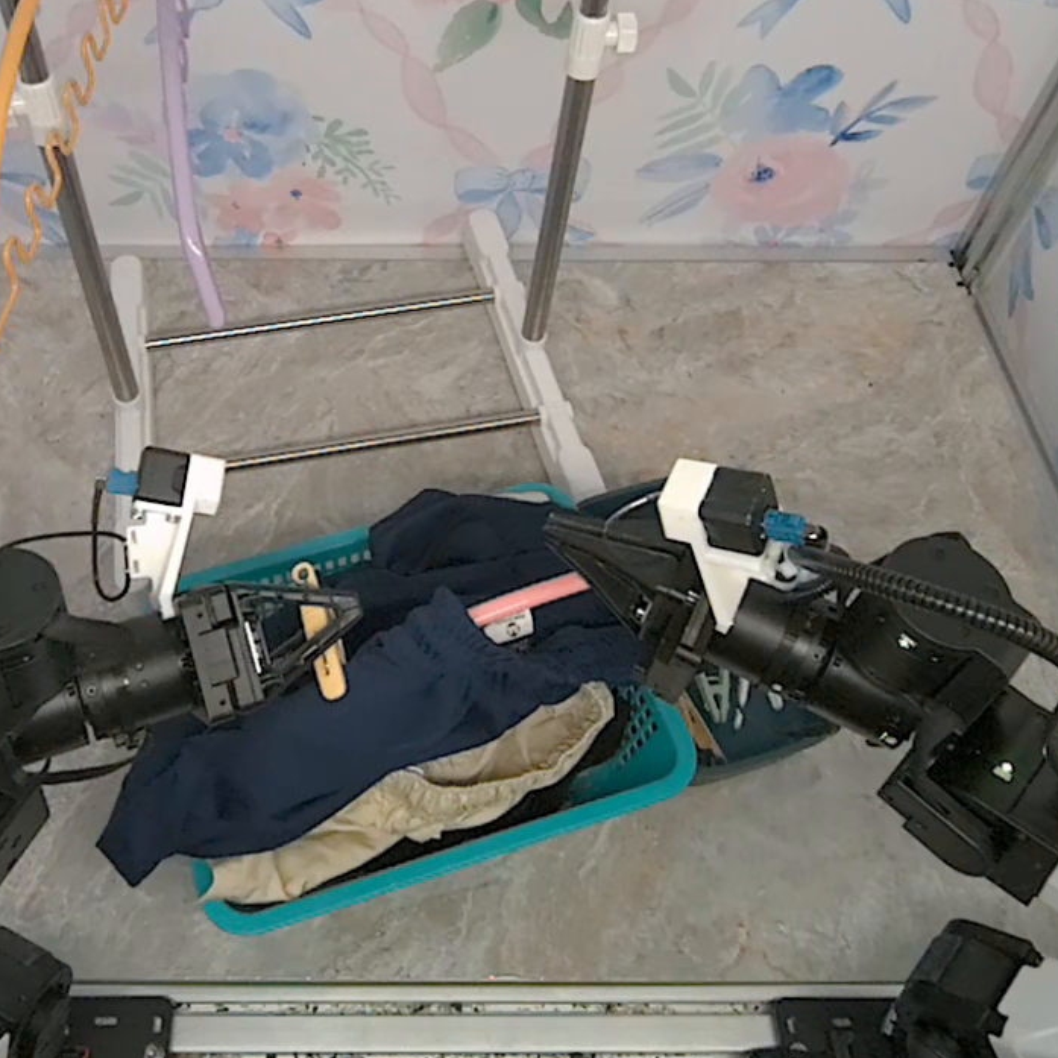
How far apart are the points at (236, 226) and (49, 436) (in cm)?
31.7
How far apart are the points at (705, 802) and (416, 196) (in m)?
0.658
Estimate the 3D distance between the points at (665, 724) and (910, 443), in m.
0.455
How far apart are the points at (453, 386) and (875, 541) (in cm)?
41.0
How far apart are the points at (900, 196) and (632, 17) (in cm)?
55.3
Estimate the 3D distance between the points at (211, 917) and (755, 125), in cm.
88.6
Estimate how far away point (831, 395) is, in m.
1.121
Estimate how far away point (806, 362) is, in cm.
114.9
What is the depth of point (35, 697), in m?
0.542
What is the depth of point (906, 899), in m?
0.826
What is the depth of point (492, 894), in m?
0.829
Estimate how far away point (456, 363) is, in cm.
114.5
